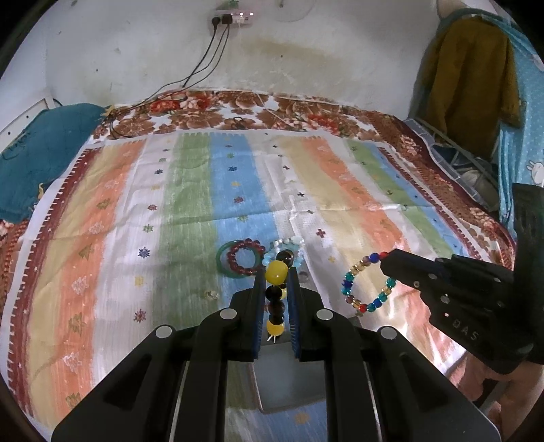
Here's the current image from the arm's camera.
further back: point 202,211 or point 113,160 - point 113,160
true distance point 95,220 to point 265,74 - 87.7 centimetres
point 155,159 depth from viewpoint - 48.1 centimetres
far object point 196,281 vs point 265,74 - point 265,74
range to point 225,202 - 42.5 centimetres
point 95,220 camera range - 31.9 centimetres
